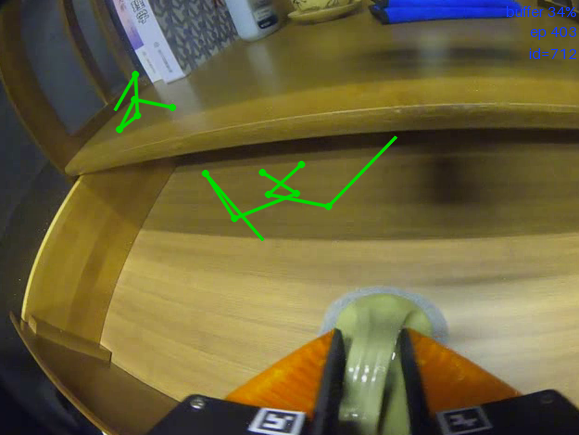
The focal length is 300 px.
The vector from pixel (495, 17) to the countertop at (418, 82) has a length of 0.181 m.
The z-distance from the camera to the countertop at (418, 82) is 0.122 m.
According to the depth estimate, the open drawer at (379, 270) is 0.193 m from the camera.
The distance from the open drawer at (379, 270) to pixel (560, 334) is 0.132 m.
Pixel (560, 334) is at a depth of 0.113 m.
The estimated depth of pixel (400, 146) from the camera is 0.258 m.
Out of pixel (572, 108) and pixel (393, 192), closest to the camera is pixel (572, 108).
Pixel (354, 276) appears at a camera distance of 0.198 m.
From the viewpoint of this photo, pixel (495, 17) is 0.167 m away.
